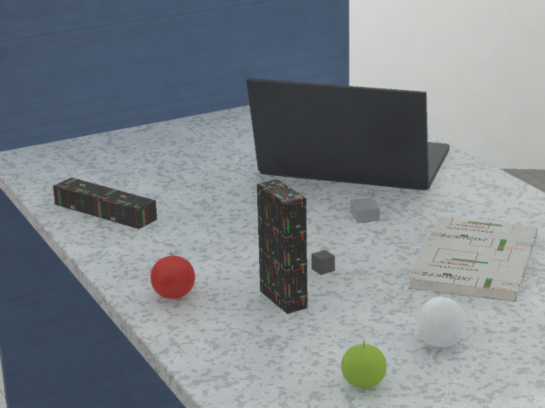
1. What's the camera's distance to the book near [474, 258], in m? Tell me briefly.
Depth: 1.98 metres.
2. which one is more distant the ball near [441, 322] or the point at [322, 134]
Answer in a sentence.
The point at [322, 134] is deeper.
3. Say the depth of the cube near [323, 262]. [m] Answer in a sentence.
The depth is 1.97 metres.
4. what is distance between the cube near [323, 262] and the point at [372, 162]
[m] Tell me briefly.
0.36 metres
